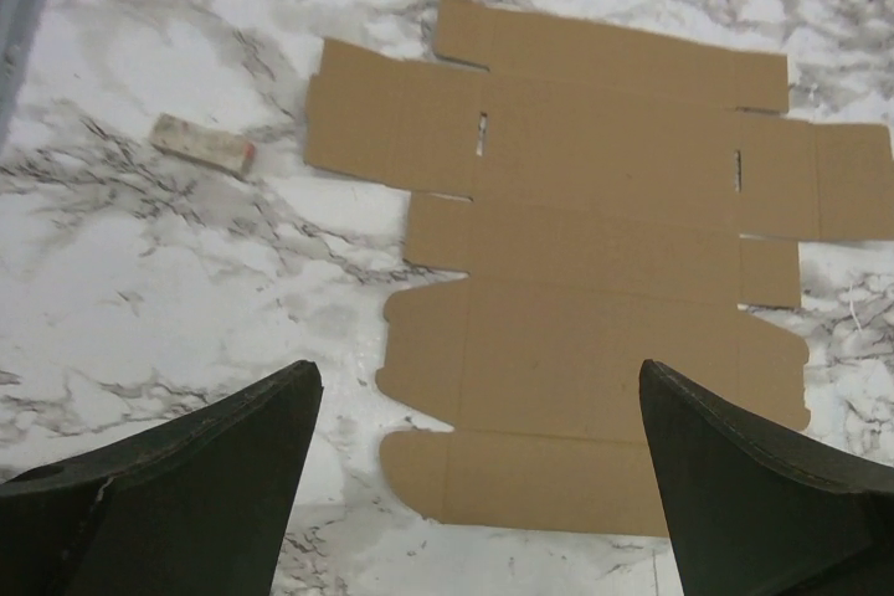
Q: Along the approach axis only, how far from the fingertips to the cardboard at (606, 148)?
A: 22.7 cm
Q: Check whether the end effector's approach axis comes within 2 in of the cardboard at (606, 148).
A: no
